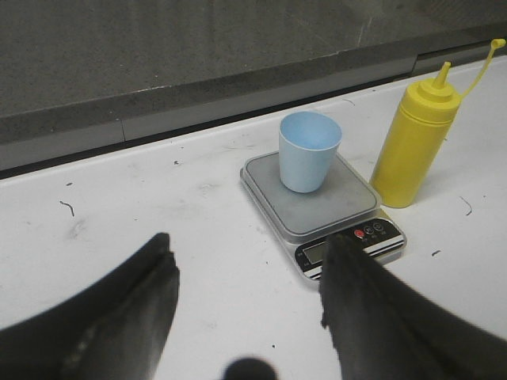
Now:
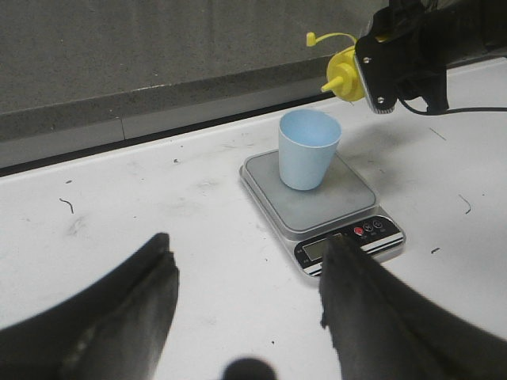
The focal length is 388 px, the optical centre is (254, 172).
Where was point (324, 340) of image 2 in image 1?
[324, 340]
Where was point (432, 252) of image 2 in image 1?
[433, 254]
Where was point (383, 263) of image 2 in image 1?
[383, 265]
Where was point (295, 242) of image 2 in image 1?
[296, 245]
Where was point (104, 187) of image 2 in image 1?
[105, 189]
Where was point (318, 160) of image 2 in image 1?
[318, 163]
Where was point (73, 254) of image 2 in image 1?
[74, 257]
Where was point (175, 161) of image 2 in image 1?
[175, 162]
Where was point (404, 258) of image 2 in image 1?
[405, 260]
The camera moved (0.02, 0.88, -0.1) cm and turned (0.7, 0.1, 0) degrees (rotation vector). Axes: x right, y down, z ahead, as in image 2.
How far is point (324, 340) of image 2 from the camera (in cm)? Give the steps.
Same point in image 1: (324, 340)
Lens distortion: small
Without the rotation = (324, 340) rotated by (-0.7, -0.1, 0) degrees = (324, 346)
Parallax in y = 346 - 340 = 6 px, too small to triangulate
Estimated depth ~ 39.4 cm
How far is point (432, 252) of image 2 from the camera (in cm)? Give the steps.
Same point in image 1: (433, 254)
Lens distortion: small
Without the rotation = (433, 254) rotated by (-0.7, -0.1, 0) degrees = (433, 259)
Parallax in y = 259 - 252 = 7 px, too small to triangulate
Estimated depth ~ 48.4 cm
